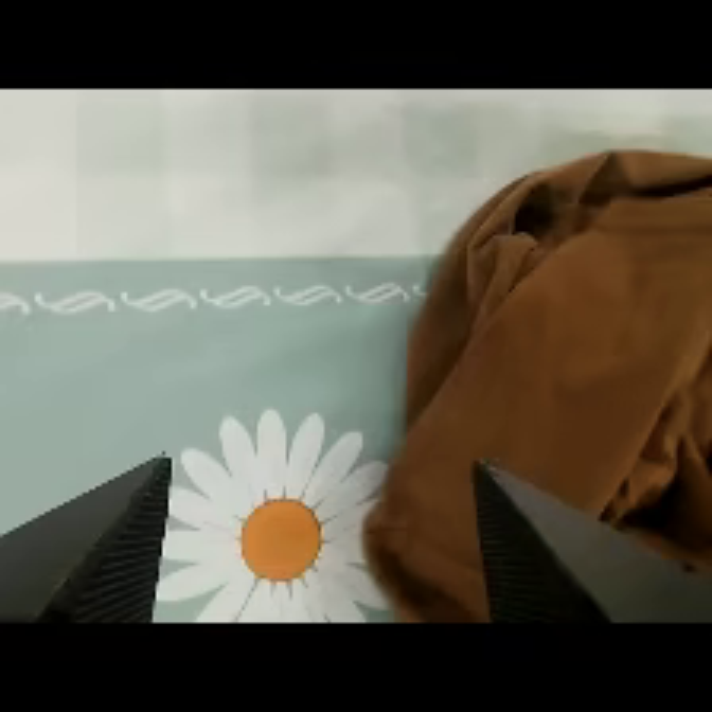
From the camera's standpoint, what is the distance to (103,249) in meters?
0.34

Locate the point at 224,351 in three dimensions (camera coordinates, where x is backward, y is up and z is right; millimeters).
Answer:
(-348, 8, -49)

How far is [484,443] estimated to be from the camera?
351 millimetres

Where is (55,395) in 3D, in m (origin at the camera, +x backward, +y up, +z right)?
(-0.325, -0.012, -0.118)

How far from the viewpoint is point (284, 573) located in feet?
1.14

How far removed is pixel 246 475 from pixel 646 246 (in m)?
0.23

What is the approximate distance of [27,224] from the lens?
32.7 centimetres

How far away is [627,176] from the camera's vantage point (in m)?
0.40

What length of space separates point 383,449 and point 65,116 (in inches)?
8.22

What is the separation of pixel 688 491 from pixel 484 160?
198 mm

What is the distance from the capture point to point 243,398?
0.35m

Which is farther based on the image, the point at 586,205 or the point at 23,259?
the point at 586,205

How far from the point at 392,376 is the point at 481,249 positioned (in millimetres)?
78

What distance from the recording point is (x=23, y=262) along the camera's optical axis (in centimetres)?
32.6

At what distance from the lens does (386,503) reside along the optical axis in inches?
14.23

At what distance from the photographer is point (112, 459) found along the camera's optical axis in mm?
330

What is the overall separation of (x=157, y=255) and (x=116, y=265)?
1.9cm

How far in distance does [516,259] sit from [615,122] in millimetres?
115

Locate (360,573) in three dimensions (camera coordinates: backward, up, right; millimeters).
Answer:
(-359, -97, 14)
